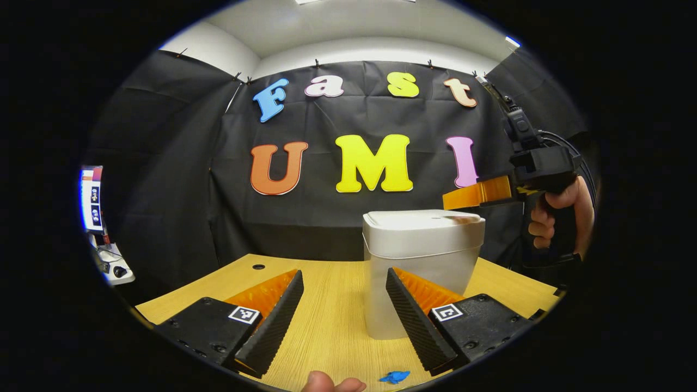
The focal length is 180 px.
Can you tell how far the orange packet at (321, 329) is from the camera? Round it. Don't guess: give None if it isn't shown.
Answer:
None
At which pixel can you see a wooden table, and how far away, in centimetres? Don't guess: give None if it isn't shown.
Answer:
(326, 326), 29 centimetres
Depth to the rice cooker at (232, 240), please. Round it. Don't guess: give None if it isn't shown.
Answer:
None
